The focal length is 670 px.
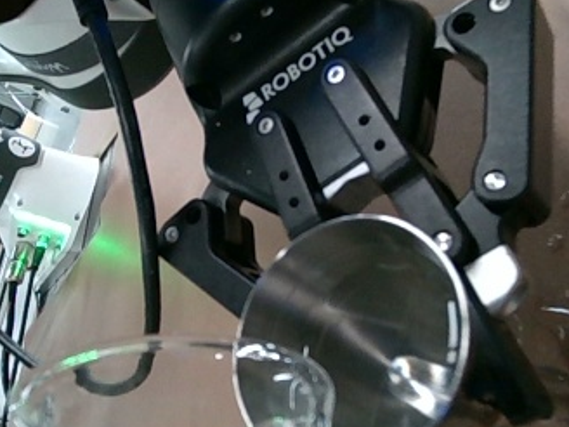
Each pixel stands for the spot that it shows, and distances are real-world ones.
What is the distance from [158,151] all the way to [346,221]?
24.79 inches

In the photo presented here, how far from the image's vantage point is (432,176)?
166 mm

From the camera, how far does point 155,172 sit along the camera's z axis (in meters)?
0.73

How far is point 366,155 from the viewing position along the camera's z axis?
176mm

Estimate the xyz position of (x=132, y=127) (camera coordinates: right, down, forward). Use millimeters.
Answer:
(-53, -30, 230)

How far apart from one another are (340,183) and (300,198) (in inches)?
0.47

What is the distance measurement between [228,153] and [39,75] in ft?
0.68

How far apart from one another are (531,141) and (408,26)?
0.05 m

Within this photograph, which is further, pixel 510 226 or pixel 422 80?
pixel 422 80

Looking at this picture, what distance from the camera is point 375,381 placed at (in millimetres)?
149

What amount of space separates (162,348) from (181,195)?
48.9 centimetres

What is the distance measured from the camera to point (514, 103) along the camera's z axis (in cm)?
15.8

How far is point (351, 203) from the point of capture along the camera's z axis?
189 millimetres

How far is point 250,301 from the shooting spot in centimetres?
16.7

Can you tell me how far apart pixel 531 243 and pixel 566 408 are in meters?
0.07

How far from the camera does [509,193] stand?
15.3 cm

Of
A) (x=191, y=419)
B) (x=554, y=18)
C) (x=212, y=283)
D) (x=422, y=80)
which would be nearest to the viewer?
(x=191, y=419)

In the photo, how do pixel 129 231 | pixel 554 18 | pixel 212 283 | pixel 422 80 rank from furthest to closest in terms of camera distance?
1. pixel 129 231
2. pixel 554 18
3. pixel 212 283
4. pixel 422 80

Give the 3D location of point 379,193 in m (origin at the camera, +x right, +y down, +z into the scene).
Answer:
(0.026, -0.005, 0.186)

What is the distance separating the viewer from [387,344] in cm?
15.0

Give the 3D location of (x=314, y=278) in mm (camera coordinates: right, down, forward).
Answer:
(7, 16, 162)

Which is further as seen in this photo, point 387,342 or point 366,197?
point 366,197

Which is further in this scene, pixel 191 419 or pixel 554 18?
pixel 554 18
